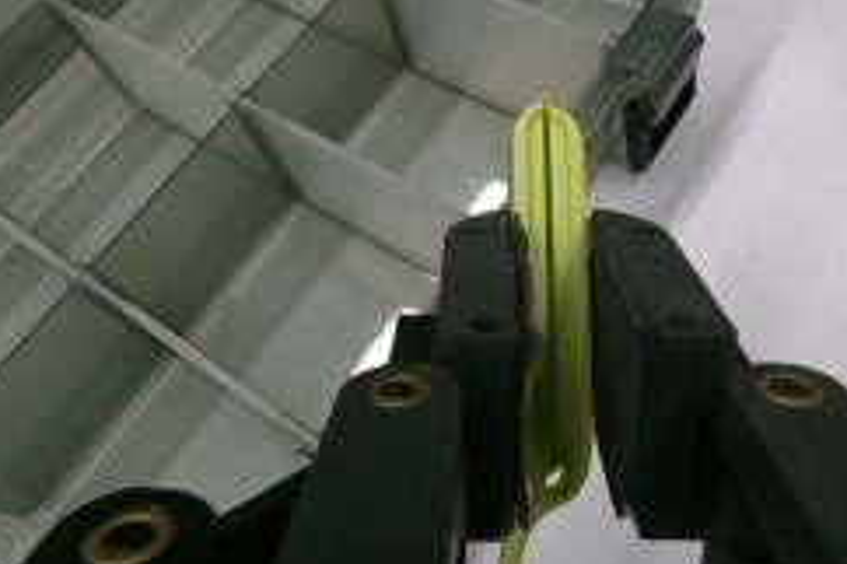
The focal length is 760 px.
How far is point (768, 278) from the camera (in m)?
0.174
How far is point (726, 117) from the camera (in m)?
0.194
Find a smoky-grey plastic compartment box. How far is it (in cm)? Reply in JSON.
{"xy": [141, 236], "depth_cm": 15.4}
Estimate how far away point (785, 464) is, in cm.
6.3
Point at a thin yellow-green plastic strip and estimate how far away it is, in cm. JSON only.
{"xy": [547, 197], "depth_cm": 9.6}
